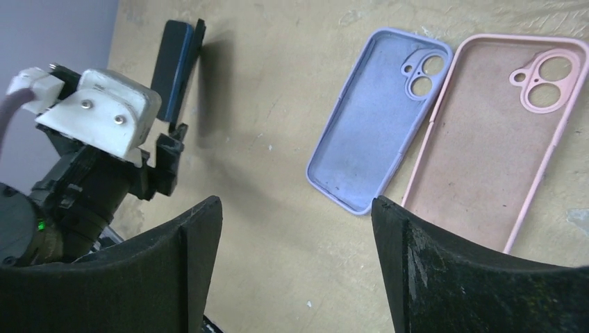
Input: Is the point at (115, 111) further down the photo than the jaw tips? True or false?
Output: false
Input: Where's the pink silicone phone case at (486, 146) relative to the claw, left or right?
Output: right
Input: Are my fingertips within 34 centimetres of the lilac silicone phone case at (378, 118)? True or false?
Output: true
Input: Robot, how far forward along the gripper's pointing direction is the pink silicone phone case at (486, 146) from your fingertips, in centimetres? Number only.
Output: 6.4
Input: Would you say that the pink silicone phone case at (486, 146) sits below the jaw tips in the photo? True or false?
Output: false
